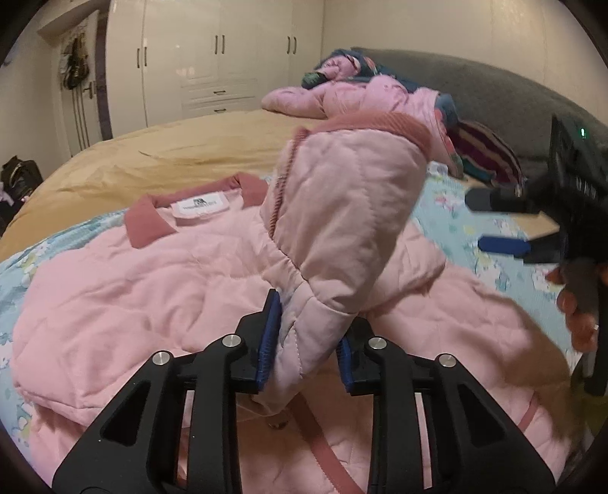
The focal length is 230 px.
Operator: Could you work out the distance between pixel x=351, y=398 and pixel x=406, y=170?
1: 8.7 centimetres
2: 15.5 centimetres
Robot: 2
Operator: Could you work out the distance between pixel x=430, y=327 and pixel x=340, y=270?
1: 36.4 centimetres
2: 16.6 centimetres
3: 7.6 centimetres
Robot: 2
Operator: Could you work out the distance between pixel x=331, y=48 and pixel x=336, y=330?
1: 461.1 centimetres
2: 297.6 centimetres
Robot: 2
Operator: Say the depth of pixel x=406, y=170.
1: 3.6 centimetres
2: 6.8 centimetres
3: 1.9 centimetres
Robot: 2
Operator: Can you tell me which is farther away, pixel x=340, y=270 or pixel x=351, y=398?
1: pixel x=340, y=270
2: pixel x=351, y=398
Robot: 2
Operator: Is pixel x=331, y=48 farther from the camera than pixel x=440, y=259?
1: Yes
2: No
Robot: 1
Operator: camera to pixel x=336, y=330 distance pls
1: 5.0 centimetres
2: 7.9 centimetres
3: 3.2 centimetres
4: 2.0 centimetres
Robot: 2
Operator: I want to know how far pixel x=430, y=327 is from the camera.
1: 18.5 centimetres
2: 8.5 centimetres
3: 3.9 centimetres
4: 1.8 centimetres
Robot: 1
